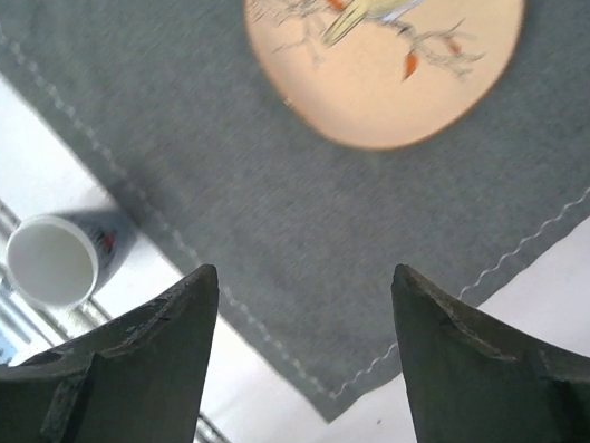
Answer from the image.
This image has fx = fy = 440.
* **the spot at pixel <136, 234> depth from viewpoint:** 15.5 inches
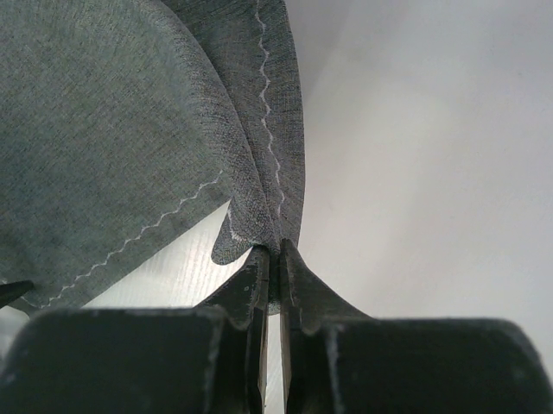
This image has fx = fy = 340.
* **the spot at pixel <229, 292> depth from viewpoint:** 3.4 inches
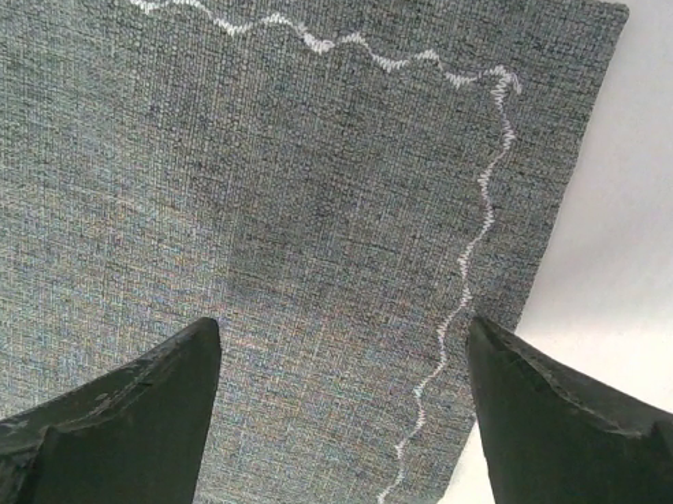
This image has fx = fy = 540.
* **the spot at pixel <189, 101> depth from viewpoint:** 5.3 inches
